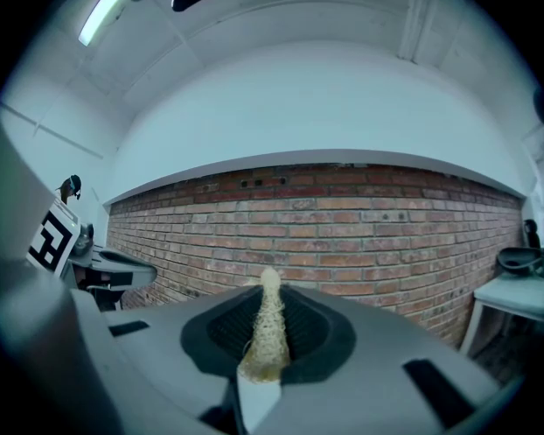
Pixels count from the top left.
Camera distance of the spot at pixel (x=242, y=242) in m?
0.582 m
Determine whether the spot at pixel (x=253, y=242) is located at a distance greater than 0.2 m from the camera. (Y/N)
Y
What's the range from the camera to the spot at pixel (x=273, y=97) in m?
0.548 m
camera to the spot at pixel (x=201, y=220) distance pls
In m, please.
0.661 m
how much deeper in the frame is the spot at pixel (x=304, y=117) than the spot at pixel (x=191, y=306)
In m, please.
0.418 m
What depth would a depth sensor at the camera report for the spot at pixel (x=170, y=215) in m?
0.731 m
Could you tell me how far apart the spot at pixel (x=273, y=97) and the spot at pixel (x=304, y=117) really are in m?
0.245 m
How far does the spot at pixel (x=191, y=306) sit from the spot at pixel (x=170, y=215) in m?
0.903 m
